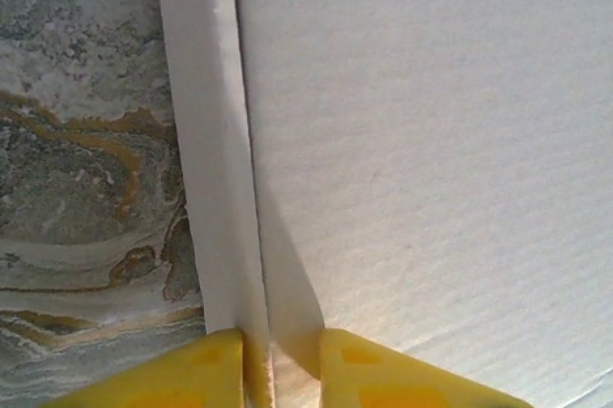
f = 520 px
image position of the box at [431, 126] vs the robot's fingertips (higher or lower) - Higher.
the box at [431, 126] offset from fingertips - Right: 0.03 meters, then up: 0.04 meters, then forward: 0.02 meters.
